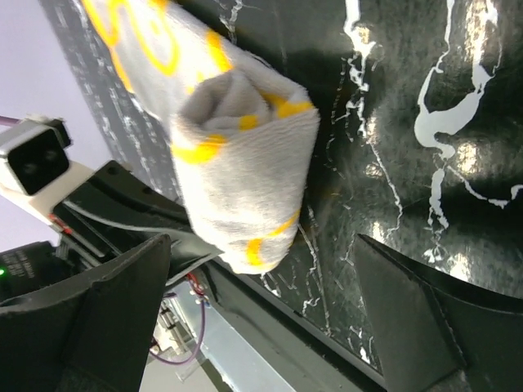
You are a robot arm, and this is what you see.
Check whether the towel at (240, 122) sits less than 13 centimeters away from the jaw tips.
yes
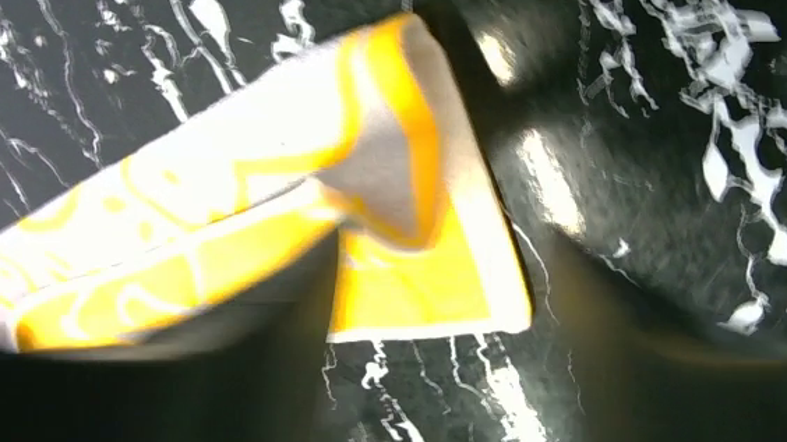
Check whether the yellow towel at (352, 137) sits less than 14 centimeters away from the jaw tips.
yes
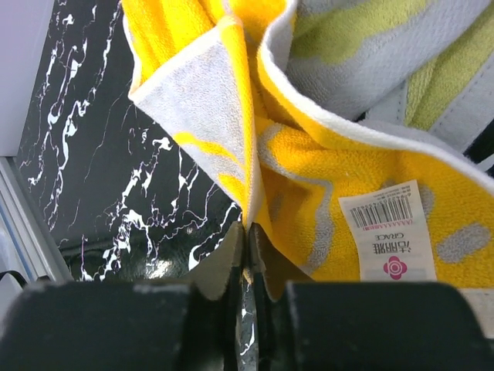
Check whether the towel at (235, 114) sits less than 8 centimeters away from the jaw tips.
yes
